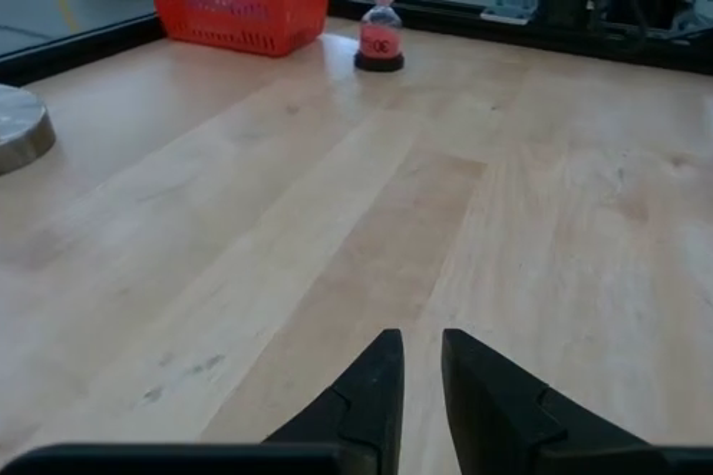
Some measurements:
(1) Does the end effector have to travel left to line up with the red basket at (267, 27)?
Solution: Yes
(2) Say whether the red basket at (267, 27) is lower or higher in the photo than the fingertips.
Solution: Higher
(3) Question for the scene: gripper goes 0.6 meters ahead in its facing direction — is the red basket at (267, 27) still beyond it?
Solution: No
